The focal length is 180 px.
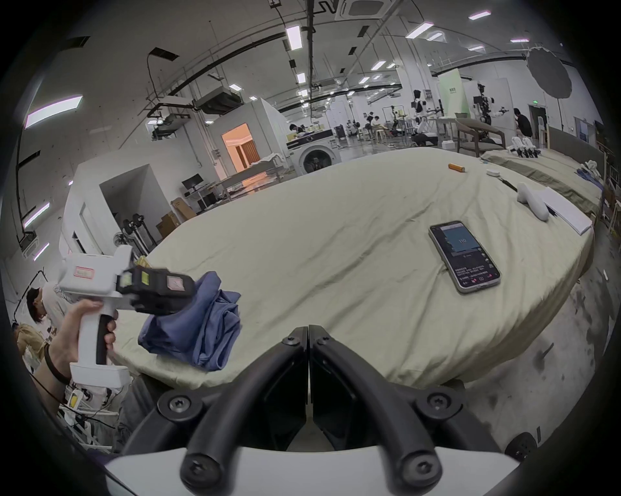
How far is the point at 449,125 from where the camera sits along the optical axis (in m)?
3.738

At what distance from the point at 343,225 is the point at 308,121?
8318 millimetres

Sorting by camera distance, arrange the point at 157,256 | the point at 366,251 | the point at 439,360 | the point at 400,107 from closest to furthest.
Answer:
the point at 439,360 → the point at 366,251 → the point at 157,256 → the point at 400,107

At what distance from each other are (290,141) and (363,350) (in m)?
2.303

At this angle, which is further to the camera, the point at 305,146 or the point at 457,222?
the point at 305,146

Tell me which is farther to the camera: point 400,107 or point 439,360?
point 400,107

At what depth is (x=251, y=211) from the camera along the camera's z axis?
77.0 centimetres

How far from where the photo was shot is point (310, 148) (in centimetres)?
200.5

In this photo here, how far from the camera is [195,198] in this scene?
18.013 ft

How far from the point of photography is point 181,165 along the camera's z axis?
16.626 feet

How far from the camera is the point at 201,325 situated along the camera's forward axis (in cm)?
22.9

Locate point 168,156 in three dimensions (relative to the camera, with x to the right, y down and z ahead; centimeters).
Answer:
(-480.2, -309.6, 445.2)

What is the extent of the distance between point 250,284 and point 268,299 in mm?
68

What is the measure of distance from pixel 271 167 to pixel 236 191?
4.872 meters

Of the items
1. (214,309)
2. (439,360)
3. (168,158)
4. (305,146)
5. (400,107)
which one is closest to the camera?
(439,360)

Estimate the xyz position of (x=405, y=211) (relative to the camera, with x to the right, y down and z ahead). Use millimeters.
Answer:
(213, -82, 373)

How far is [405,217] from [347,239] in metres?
0.138

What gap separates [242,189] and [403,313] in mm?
6957

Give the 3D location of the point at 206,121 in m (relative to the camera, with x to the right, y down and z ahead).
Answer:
(-4.068, -4.959, 5.281)

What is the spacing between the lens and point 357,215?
433mm

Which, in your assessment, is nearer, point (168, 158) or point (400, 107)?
point (168, 158)

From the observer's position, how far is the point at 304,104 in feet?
20.683

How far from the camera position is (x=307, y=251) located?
37.7 cm
